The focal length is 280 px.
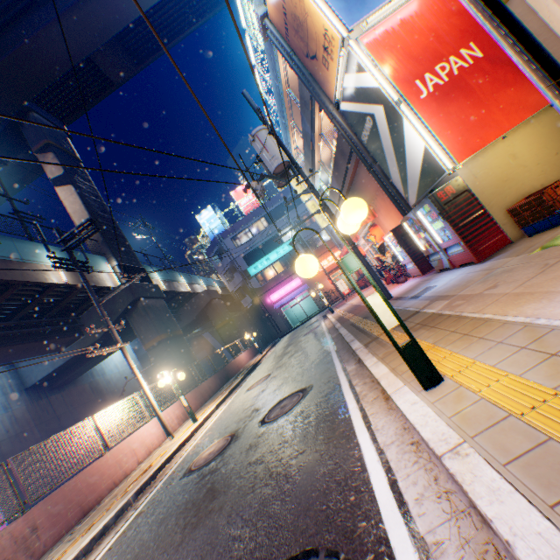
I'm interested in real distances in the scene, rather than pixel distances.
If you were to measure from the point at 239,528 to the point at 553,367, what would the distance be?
347cm

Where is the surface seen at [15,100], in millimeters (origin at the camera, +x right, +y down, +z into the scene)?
(-18375, -12483, 19438)

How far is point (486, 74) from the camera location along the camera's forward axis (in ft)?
22.9

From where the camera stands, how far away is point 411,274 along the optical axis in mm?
11188

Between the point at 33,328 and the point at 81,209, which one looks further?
the point at 81,209

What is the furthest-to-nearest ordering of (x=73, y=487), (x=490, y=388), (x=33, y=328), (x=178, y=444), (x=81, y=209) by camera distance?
(x=81, y=209), (x=33, y=328), (x=178, y=444), (x=73, y=487), (x=490, y=388)

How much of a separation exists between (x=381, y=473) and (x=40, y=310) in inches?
770

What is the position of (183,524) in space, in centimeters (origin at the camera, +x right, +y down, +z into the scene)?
(-140, 355, 406)

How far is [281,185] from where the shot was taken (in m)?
11.7

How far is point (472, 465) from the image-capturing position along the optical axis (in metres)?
1.82

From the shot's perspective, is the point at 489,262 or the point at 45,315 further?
the point at 45,315

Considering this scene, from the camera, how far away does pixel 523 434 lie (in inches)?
71.1

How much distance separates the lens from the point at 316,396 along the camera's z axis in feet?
18.8

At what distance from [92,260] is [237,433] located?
1639 centimetres

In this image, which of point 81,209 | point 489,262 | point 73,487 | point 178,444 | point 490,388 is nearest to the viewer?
point 490,388

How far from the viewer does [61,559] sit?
525cm

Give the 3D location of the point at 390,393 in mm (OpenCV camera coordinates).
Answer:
(1353, 1385, 3422)

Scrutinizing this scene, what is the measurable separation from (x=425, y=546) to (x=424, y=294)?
21.0 ft

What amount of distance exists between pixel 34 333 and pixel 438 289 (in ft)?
64.5

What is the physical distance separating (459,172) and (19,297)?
19.0 meters

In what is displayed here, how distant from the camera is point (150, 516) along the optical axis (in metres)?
5.18

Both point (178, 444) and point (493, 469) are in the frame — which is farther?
point (178, 444)

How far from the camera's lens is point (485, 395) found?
235 cm
